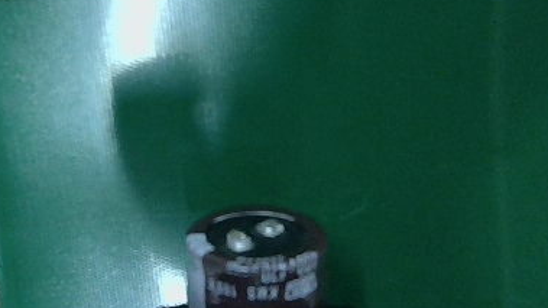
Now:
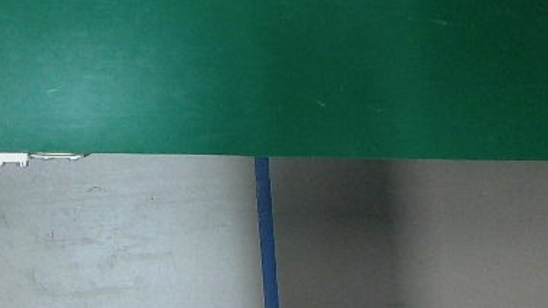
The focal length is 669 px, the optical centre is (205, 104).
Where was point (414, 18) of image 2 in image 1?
out of view
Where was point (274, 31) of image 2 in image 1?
out of view
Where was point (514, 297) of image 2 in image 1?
out of view
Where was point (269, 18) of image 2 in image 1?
out of view
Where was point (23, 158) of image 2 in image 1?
out of view
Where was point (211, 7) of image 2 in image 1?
out of view
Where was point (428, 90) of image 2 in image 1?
out of view
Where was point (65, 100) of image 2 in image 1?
out of view
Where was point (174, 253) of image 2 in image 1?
out of view
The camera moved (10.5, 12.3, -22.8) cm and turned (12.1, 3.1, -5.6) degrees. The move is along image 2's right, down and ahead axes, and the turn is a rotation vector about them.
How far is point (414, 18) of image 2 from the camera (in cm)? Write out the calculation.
Match in image 1: out of view, so can't triangulate
Depth ≈ 39.5 cm
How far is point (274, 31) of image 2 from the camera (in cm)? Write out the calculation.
Match in image 1: out of view, so can't triangulate
Depth ≈ 39.7 cm
